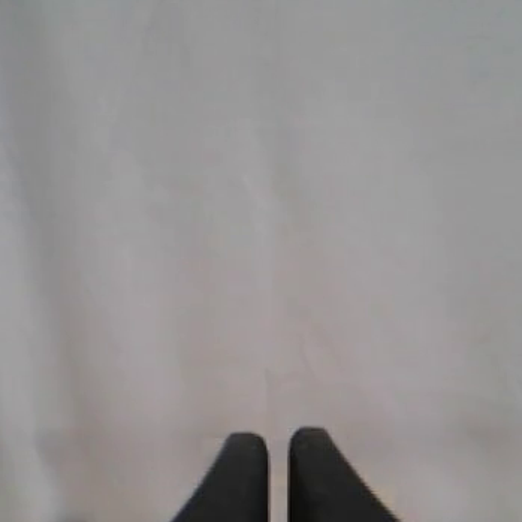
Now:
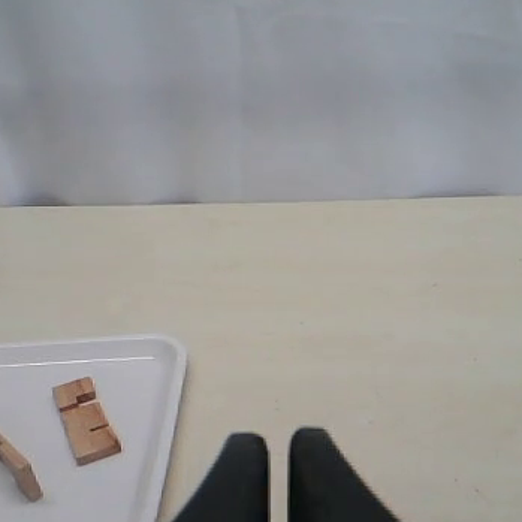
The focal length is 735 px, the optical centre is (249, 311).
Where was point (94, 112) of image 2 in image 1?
[131, 448]
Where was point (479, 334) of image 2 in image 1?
out of view
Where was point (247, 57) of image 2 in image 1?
[271, 405]
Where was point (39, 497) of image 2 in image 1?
out of view
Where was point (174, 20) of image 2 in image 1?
[208, 374]
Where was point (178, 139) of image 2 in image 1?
hidden
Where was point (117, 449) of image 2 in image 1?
out of view
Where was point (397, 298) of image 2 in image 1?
out of view
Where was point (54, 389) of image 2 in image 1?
out of view
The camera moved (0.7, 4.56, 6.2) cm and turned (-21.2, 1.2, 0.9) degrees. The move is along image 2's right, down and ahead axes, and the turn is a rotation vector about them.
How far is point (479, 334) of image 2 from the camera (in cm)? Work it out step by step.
Match in image 1: out of view, so can't triangulate
Depth by eye: about 48.8 cm
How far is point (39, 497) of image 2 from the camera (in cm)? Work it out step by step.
Match in image 1: out of view, so can't triangulate
Depth by eye: about 38.7 cm
